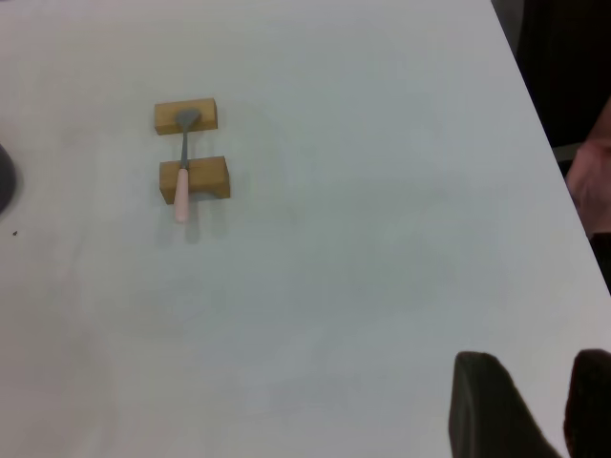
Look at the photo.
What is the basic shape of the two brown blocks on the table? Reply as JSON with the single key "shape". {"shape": "rectangular"}
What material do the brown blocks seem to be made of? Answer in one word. Wood
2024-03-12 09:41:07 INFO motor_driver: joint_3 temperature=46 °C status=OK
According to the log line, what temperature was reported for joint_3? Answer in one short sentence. The reported temperature for joint_3 was 46 °C.
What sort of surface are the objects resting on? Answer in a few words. A plain white tabletop
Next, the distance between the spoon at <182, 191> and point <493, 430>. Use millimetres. Around 446 mm.
